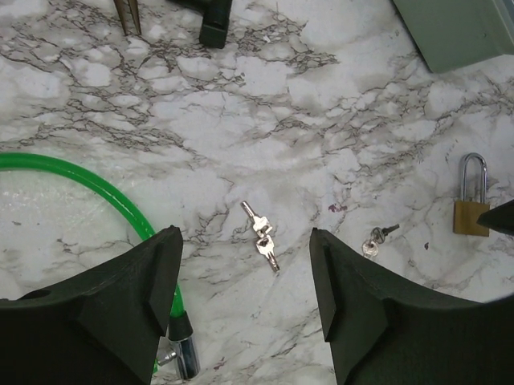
**Question:** Lateral offset direction of the key at x=263, y=228 relative to the TCP: left or right?
**Answer:** Right

**Question:** How far does the hand have to reach forward to get level with the key at x=263, y=228 (metres)?
**Answer:** About 0.102 m

**Question:** Give the depth of the brass padlock relative to the camera. I need it in metres.
**Answer:** About 0.416 m

**Question:** How far apart sideways are the gripper tips and the brass padlock, and in what direction (metres)?
**Answer:** 0.283 m to the right

